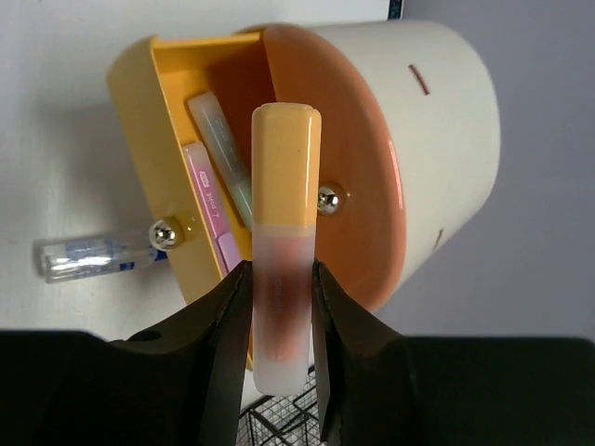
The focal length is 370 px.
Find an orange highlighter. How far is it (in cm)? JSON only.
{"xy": [285, 129], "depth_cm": 12.7}
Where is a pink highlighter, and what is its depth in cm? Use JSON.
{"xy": [203, 176], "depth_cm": 27.6}
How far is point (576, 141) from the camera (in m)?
0.44
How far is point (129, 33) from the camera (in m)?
0.34
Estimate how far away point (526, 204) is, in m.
0.47
